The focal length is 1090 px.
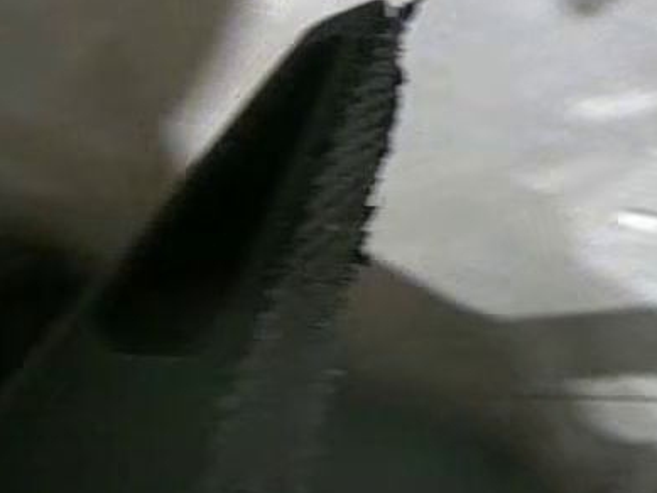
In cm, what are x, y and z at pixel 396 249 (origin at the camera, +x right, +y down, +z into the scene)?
(3.2, 0.1, 51.5)

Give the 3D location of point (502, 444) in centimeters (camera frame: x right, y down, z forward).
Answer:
(8.6, 9.7, 54.4)

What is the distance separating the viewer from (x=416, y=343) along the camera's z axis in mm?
537

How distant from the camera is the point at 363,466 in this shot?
1.676 ft

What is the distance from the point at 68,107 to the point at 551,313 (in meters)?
0.236

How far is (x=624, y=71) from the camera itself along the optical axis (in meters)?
0.430

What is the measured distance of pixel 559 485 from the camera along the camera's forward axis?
55.0cm

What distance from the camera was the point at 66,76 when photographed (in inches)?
20.38

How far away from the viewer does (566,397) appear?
1.735 ft

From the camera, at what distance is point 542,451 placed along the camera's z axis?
1.791 ft

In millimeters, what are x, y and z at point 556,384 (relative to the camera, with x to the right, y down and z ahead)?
(109, 67, 527)

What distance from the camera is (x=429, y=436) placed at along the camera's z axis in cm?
53.6

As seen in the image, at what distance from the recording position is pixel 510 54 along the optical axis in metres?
0.444
